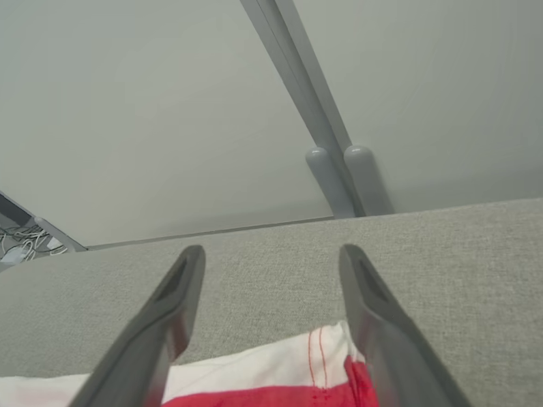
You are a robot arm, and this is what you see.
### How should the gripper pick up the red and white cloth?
Pinch a raised fold of the cloth gently and lift it slowly.

### Which has the larger distance to the camera, the spot at (5,165) or the grey vertical rail at pixel (300,74)? Answer in a sentence.
Depth comparison of the spot at (5,165) and the grey vertical rail at pixel (300,74): the farther is the spot at (5,165).

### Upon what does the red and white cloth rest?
The grey textured surface

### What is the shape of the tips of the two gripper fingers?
Rounded

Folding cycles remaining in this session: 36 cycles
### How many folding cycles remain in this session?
36 cycles

### Between the spot at (491,360) and the spot at (82,277), which is nearer the lens? Answer in a sentence.
Between the spot at (82,277) and the spot at (491,360), the one more in the foreground is the spot at (491,360).

